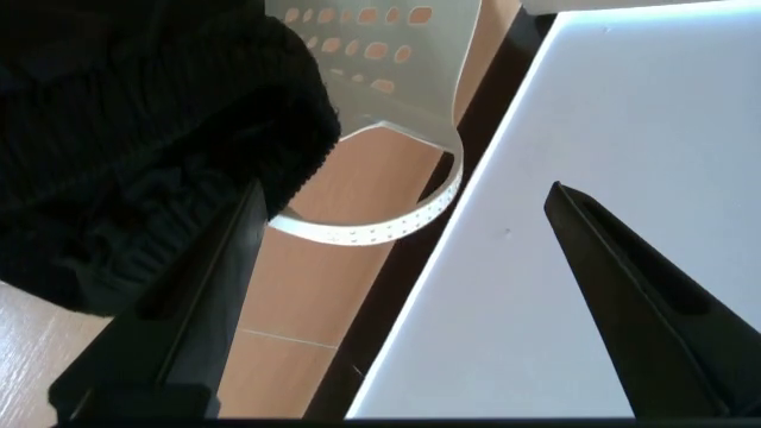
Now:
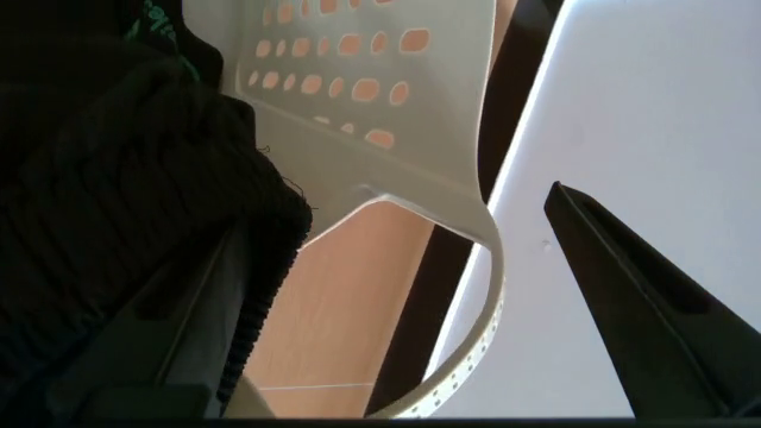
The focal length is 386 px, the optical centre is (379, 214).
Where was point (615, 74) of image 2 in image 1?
[586, 93]
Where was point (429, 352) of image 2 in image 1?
[392, 322]
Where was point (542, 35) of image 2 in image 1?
[530, 53]
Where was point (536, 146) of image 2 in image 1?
[512, 148]
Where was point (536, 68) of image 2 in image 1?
[521, 81]
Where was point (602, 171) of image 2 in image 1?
[564, 174]
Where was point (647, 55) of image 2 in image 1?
[614, 80]
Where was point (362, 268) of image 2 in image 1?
hidden
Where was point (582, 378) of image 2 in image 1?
[524, 348]
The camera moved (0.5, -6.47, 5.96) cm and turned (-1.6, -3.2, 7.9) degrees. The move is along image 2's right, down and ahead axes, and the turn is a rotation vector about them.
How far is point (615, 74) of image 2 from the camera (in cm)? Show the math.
Same point in image 1: (586, 93)
Lens distortion: small
With the camera's turn undone = (586, 93) rotated by (1.6, 3.2, -7.9) degrees = (597, 47)
Disparity in y = 47 - 74 = -27 px
Pixels from centre = 47 - 214 = -167 px
Depth = (focal length * move down - pixels from centre * move ahead) / disparity = (386 * (-6.47) - (-167) * 5.96) / (-27) = (-2497.42 - (-995.32)) / (-27) = -1502.1 / (-27) = 55.6 cm
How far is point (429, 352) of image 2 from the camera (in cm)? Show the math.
Same point in image 1: (392, 322)
Lens distortion: small
With the camera's turn undone = (392, 322) rotated by (1.6, 3.2, -7.9) degrees = (427, 307)
Disparity in y = 307 - 352 = -45 px
Pixels from centre = 307 - 214 = 93 px
Depth = (focal length * move down - pixels from centre * move ahead) / disparity = (386 * (-6.47) - 93 * 5.96) / (-45) = (-2497.42 - 554.28) / (-45) = -3051.7 / (-45) = 67.8 cm
